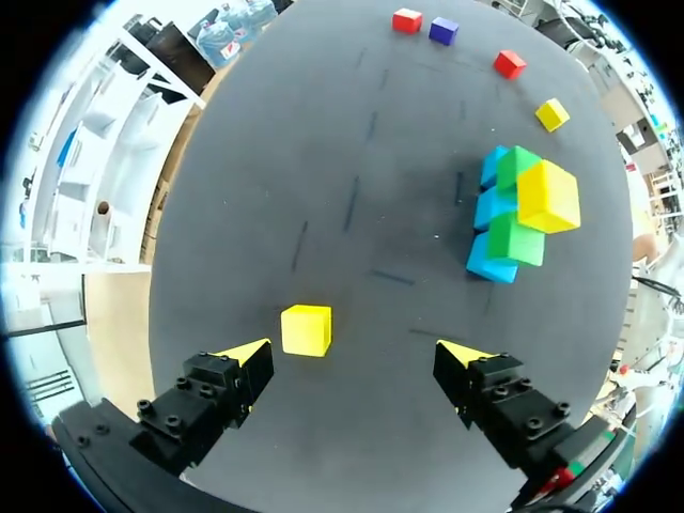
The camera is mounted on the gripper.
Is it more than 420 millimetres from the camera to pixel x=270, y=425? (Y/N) N
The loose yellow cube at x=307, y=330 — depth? 144 millimetres, roughly.
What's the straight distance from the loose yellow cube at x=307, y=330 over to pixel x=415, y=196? Straight line: 130 millimetres.
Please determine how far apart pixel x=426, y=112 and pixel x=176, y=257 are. Just about 292 millimetres.
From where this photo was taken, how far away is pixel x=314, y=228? Around 176 millimetres.
